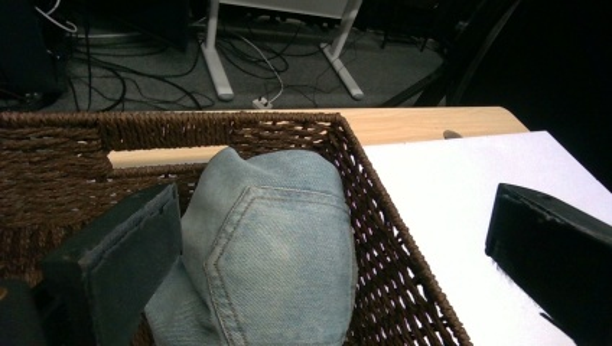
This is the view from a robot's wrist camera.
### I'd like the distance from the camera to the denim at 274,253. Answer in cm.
18.1 cm

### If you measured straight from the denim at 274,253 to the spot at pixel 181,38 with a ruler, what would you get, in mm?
1384 mm

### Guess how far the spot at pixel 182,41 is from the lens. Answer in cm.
131.7 cm

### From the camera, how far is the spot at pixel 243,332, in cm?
16.7 cm

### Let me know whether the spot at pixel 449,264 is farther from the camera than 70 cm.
No

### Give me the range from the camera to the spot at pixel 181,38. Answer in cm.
131.2 cm

